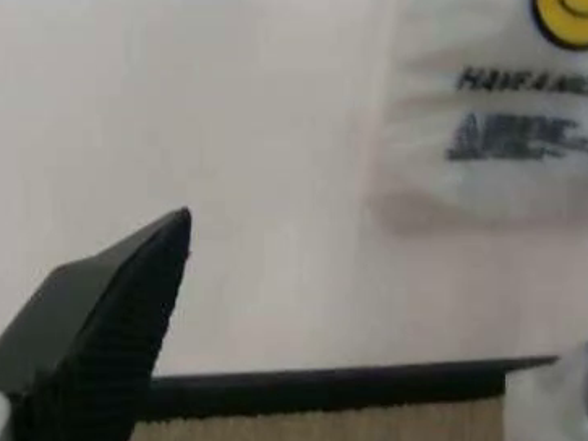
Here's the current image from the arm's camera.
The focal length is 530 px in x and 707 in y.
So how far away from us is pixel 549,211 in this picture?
49.2 centimetres
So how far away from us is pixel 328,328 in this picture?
56.0 centimetres
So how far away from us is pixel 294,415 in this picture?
61.0 centimetres
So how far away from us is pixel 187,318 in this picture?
53.6 centimetres
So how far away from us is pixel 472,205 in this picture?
47.3 centimetres
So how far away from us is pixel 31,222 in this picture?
46.8 centimetres
